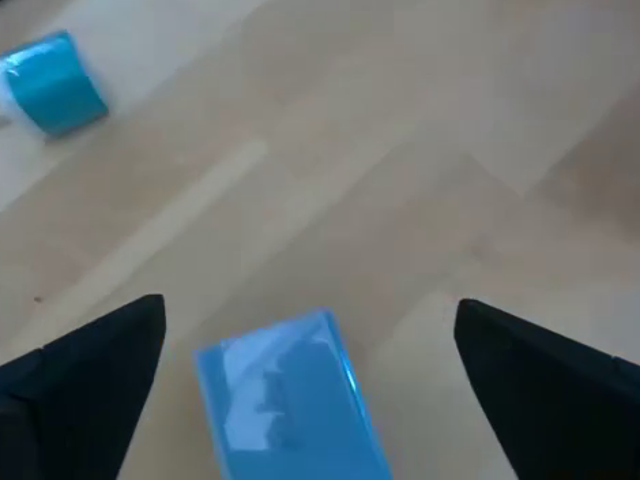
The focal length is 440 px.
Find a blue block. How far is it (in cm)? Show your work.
Pixel: (285, 407)
Edges: (214, 439), (359, 392)
Size in pixels = √((359 − 214)² + (439 − 392)²) = 152 px
True size ≈ 4.3 cm
Depth = focal length × true size ÷ size in pixels = 440 × 4.3 ÷ 152 = 12.4 cm
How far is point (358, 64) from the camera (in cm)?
19.0
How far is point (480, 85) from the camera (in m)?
0.18
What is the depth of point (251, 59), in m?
0.20
